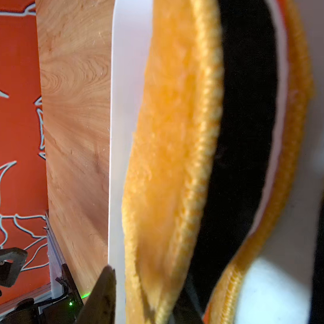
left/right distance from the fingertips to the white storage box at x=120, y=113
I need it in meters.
It's 0.011 m to the left.
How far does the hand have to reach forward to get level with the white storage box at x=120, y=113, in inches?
That'd be 2.4 in.
